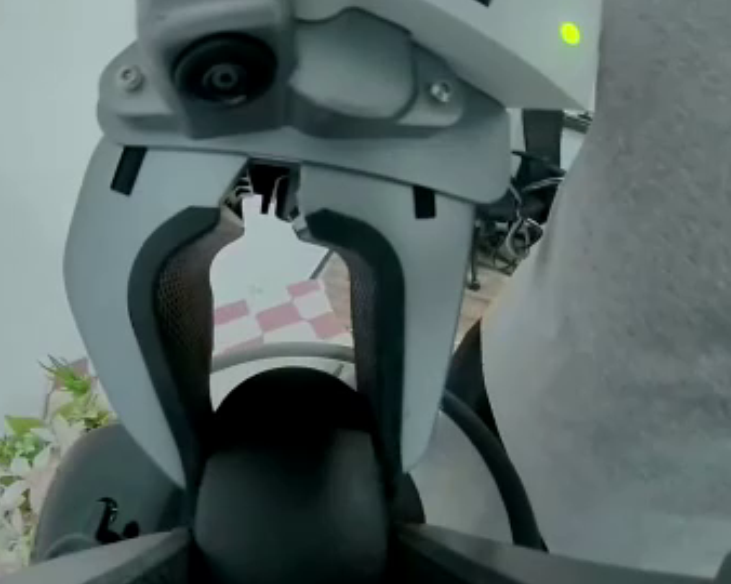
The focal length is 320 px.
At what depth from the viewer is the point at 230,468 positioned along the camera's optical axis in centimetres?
7.7

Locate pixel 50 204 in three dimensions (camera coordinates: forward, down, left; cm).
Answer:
(42.4, -19.6, 54.2)

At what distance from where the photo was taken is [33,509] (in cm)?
16.0

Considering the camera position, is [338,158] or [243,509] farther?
[338,158]

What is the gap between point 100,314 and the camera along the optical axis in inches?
3.21

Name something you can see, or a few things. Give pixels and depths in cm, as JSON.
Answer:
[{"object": "round black knob", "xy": [288, 513], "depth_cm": 7.1}]

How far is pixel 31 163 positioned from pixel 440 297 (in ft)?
2.210

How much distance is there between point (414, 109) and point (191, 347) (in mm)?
102

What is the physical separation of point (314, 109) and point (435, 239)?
0.053m

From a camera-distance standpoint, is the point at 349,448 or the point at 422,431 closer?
the point at 349,448

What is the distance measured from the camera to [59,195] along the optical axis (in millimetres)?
439

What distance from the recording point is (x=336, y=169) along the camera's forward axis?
0.321ft

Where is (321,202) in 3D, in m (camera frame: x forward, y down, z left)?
(0.098, -0.027, 0.012)

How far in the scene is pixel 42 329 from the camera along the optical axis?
0.425 metres

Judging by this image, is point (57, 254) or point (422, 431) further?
point (57, 254)

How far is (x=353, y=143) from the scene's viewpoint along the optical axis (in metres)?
0.095

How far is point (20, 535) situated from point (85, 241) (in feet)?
1.138

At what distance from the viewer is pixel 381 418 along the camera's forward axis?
10.8 cm
